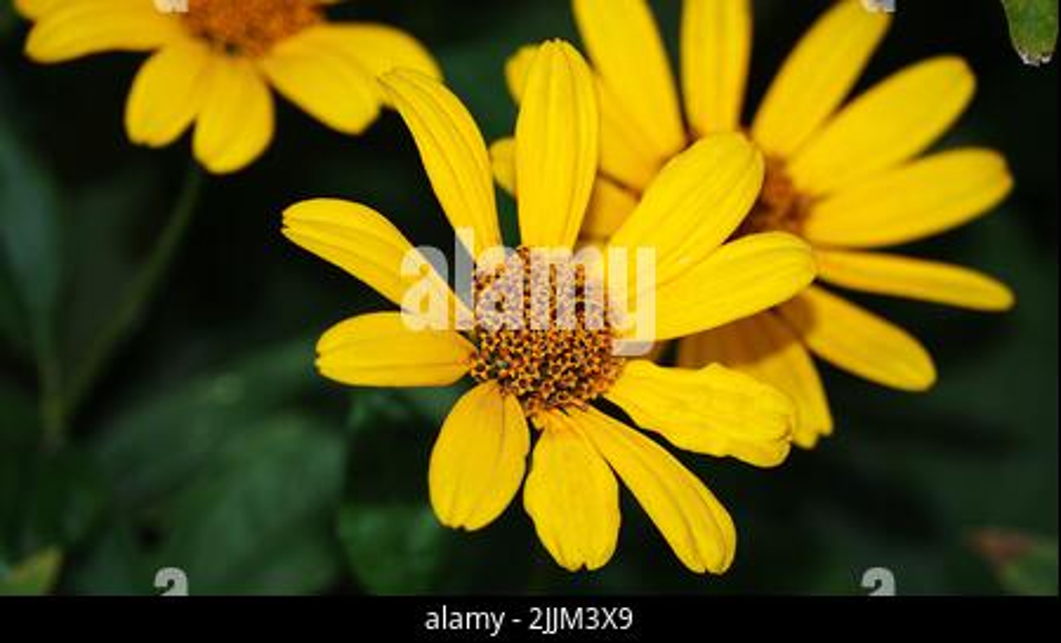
[request] Which is farther out, the yellow petal seen at (557, 147) or the green stem seen at (135, 295)?
[reply] green stem
[request] the depth at pixel (1059, 474)? Answer in millimeters. Just the number.
[reply] 395
[request] Calculate the distance from the green stem seen at (135, 295) to the yellow petal seen at (557, 147). Answer in millimeters. Just the number.
[reply] 77
[request] Compare the depth of pixel (882, 267) and pixel (991, 128); which is closer to the camera?
[reply] pixel (882, 267)
